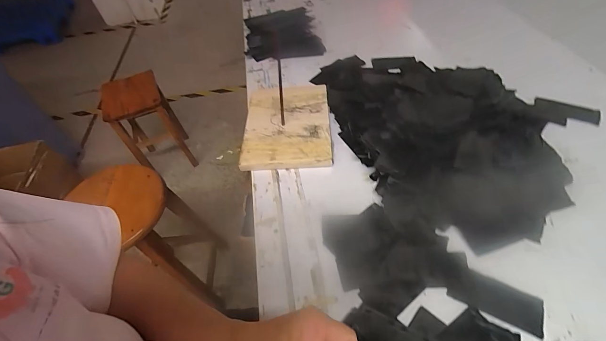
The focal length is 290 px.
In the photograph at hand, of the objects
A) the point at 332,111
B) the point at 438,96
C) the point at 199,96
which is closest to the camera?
the point at 438,96

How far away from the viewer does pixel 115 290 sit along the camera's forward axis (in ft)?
0.93

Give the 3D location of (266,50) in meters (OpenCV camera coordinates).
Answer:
(-0.107, -0.358, 0.851)

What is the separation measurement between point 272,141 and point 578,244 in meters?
0.55

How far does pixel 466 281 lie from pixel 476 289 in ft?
0.05

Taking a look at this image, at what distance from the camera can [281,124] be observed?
63.6cm

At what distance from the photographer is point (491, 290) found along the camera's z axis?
40.7cm

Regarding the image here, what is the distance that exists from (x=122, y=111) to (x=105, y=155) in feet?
3.21

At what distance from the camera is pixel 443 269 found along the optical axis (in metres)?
0.42

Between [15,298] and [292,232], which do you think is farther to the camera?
[292,232]

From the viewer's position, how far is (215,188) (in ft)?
5.24

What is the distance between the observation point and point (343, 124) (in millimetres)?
603

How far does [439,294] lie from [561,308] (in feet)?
0.52

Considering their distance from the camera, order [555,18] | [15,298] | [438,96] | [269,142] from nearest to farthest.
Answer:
1. [15,298]
2. [438,96]
3. [269,142]
4. [555,18]

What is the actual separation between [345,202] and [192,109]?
1851mm

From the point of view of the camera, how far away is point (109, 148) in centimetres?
206.7

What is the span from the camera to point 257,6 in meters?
1.13

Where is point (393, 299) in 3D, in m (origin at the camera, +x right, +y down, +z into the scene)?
(0.127, 0.180, 0.401)

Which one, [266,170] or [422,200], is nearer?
[422,200]

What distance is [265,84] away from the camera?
774mm

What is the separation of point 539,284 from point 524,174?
168 mm

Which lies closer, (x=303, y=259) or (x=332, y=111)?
(x=303, y=259)

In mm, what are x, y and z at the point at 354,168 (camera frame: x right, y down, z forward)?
(101, -4, 562)
